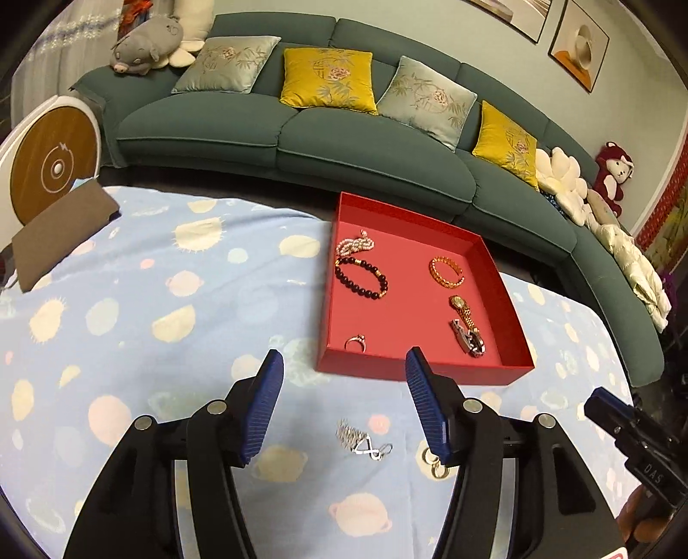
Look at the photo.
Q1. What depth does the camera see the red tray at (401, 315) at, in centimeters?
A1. 30.3 cm.

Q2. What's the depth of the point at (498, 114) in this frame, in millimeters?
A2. 1013 mm.

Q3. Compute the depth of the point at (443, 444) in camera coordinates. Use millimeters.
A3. 66 mm.

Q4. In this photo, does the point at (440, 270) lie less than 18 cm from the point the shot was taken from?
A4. No.

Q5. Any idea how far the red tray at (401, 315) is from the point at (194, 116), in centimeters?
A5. 93.0 cm.

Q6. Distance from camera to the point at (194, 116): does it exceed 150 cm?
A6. No.

